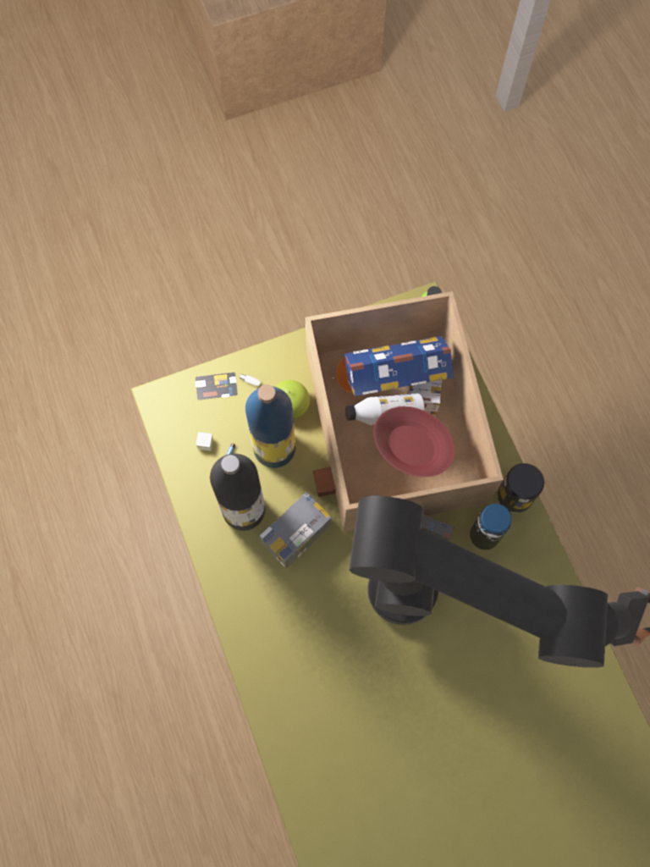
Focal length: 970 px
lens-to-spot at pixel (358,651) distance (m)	1.87
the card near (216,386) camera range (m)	2.05
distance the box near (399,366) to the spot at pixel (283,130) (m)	1.64
